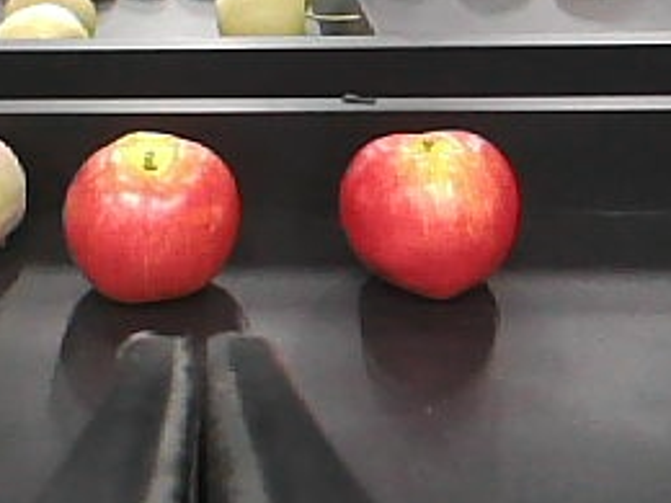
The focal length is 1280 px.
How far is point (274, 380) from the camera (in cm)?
10.9
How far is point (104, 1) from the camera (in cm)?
124.8
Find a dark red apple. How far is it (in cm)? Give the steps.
Location: (434, 197)
Edges: (341, 214), (520, 214)
Size in pixels = 520 - 341 = 179 px
True size ~ 9.5 cm
Depth = focal length * true size / size in pixels = 1280 * 9.5 / 179 = 67.9 cm
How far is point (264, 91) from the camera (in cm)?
90.0
